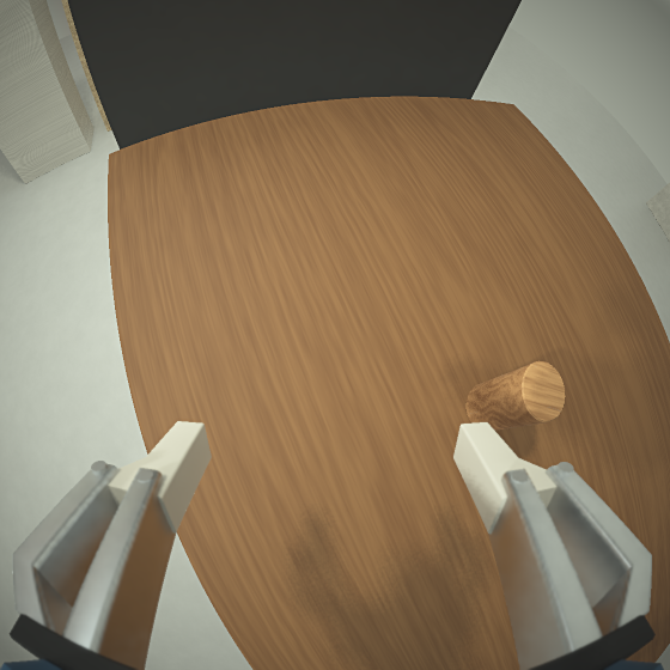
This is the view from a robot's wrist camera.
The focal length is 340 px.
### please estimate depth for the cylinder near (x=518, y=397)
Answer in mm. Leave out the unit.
189

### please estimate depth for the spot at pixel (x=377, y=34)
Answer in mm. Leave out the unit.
361

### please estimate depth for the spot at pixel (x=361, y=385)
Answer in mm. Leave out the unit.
250

